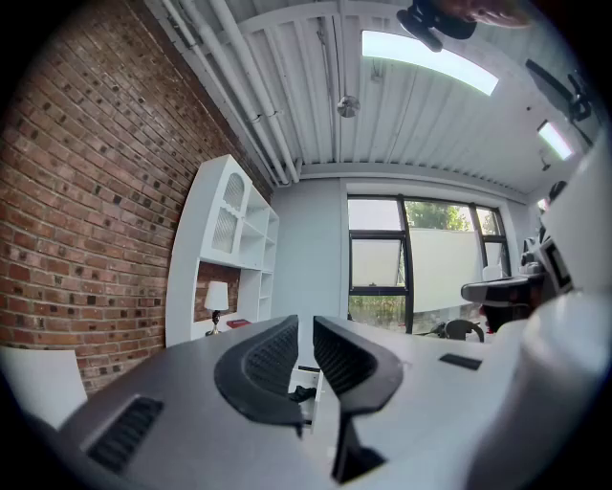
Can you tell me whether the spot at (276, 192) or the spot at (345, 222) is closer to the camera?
The spot at (345, 222)
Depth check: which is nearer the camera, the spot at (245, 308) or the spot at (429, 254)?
The spot at (245, 308)
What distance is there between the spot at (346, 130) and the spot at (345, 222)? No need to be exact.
1.2 m
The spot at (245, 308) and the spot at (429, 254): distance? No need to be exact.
2.7 m
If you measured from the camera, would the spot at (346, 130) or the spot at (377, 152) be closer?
The spot at (346, 130)
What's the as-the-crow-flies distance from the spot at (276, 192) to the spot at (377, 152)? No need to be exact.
1.6 m
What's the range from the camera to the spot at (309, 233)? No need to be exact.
1.9 m
